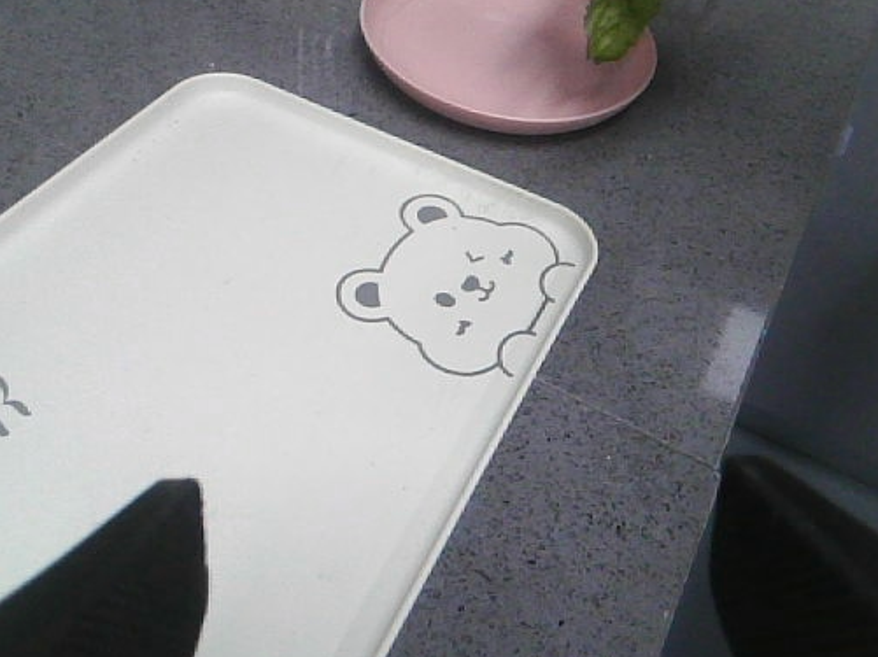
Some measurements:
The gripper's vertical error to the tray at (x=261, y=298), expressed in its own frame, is 0.081 metres down.
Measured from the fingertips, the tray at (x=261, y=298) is 0.321 metres away.
